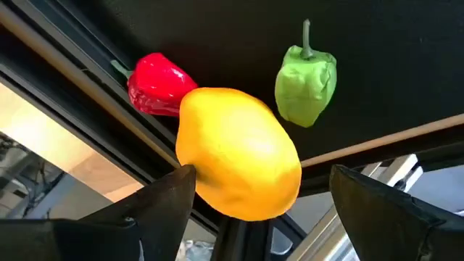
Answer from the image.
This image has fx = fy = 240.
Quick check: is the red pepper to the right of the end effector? no
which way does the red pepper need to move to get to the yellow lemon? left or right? right
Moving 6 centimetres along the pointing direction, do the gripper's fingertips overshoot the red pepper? yes
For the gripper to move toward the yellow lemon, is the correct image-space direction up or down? up
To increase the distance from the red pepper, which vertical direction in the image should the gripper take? down
